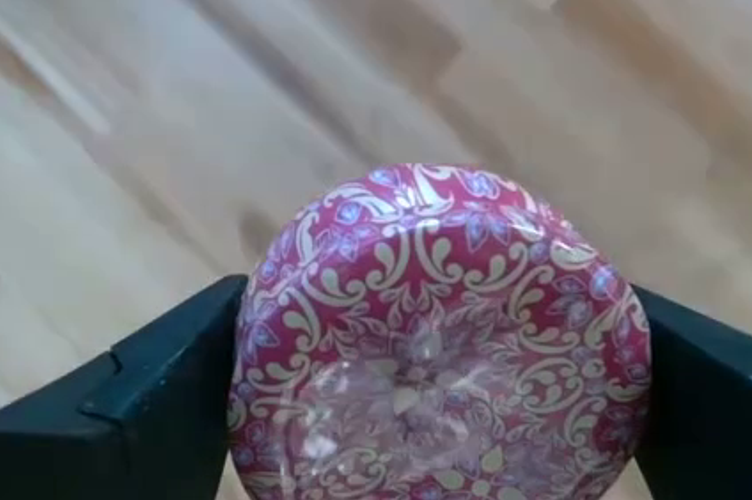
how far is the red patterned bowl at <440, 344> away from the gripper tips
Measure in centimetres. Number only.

2.4

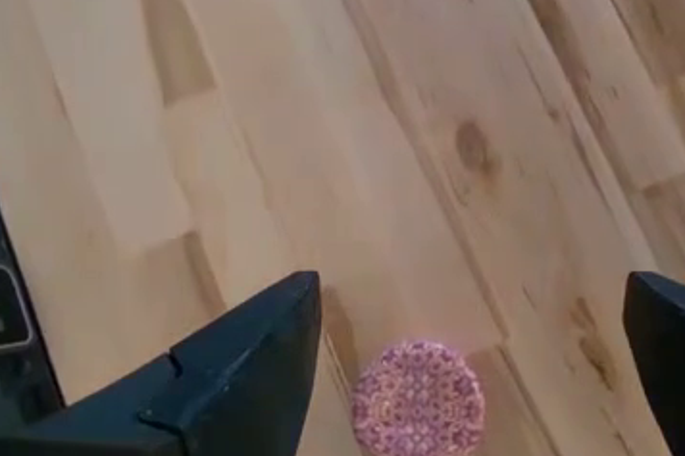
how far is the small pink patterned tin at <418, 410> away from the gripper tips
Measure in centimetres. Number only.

19.1

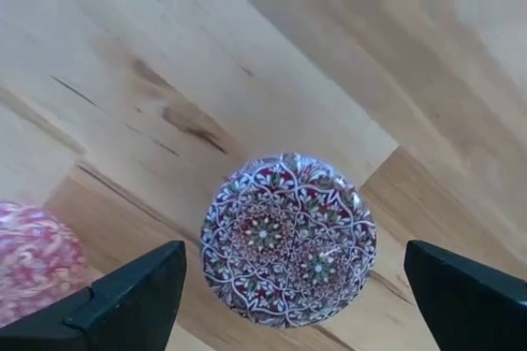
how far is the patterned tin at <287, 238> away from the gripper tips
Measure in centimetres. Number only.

1.0

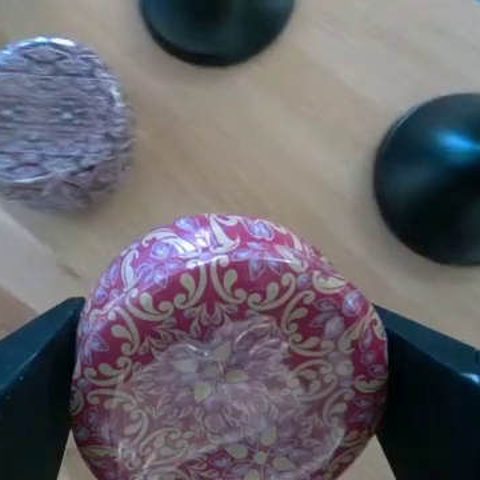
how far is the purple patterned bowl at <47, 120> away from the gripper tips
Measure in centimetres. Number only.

9.2

